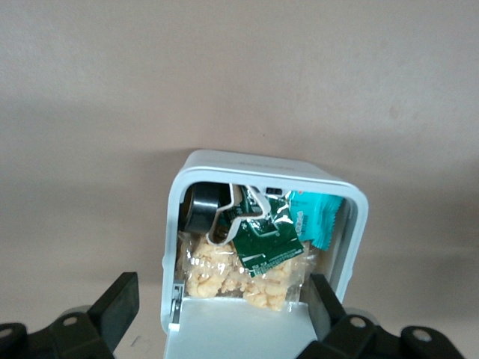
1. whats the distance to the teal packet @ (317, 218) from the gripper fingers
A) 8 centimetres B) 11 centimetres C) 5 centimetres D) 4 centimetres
B
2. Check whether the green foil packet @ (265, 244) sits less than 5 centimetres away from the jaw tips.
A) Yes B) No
B
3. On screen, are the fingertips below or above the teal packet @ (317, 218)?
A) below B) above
A
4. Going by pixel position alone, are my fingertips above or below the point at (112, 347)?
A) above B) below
A
